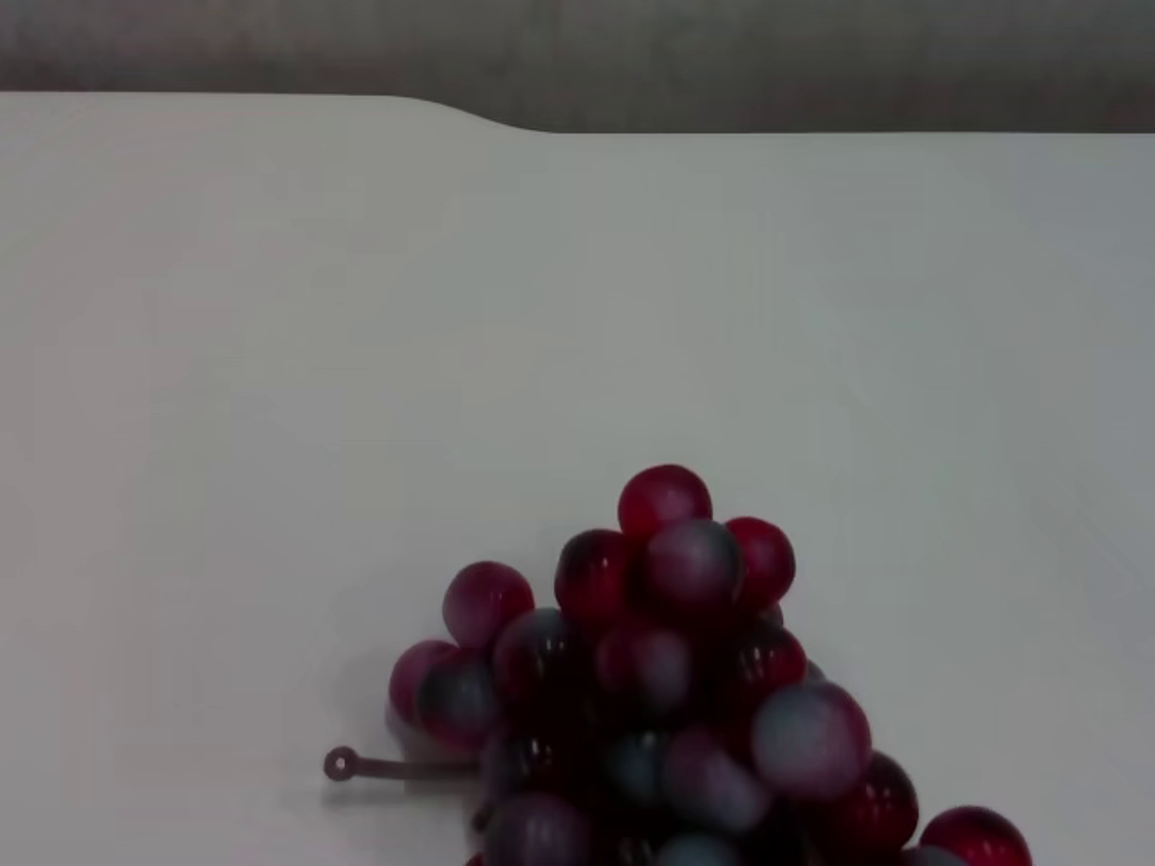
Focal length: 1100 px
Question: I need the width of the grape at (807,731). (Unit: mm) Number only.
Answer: 18

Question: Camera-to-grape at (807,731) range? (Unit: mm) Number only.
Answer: 167

